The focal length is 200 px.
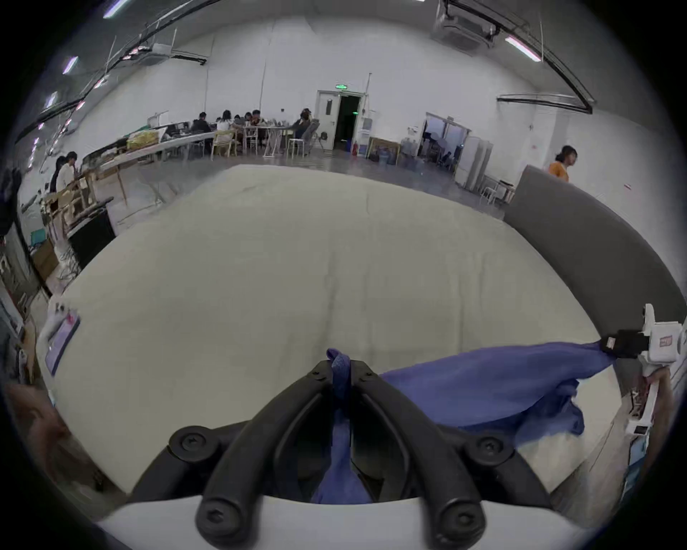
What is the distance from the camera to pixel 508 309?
420mm

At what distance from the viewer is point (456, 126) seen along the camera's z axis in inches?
209.59

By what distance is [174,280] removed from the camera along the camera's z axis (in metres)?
0.33

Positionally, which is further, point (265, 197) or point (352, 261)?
point (265, 197)

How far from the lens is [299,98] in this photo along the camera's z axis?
4.96 m

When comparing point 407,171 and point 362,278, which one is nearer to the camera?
point 362,278

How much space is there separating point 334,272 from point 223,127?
534.3 centimetres

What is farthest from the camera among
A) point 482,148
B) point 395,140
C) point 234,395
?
point 395,140

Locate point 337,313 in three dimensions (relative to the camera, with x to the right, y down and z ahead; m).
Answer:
(-0.010, 0.064, 0.343)

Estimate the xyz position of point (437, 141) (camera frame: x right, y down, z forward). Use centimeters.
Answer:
(344.6, -497.5, 592.5)

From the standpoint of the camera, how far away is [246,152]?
434.2 centimetres

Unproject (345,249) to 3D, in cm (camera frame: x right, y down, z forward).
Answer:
(0.5, -6.7, 49.9)

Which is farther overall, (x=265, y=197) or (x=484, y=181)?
(x=484, y=181)

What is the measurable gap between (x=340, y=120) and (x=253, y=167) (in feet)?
21.23

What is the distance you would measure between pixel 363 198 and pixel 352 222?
10.68 inches

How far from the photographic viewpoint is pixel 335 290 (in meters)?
0.39

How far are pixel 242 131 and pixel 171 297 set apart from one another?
221.56 inches

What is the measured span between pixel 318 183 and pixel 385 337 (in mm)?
825

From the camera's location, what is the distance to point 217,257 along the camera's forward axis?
0.40 metres

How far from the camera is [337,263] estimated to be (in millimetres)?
449

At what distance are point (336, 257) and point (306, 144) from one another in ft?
17.19

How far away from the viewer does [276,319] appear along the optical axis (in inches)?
12.35

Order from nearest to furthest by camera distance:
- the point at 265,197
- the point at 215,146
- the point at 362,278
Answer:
the point at 362,278, the point at 265,197, the point at 215,146
